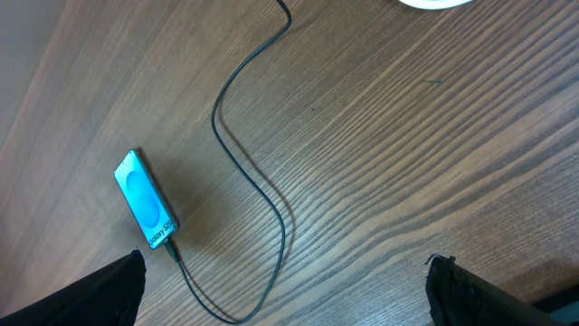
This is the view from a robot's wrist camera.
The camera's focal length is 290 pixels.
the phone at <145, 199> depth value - 17.2 in
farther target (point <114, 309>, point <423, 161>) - point <423, 161>
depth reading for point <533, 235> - 9.2 in
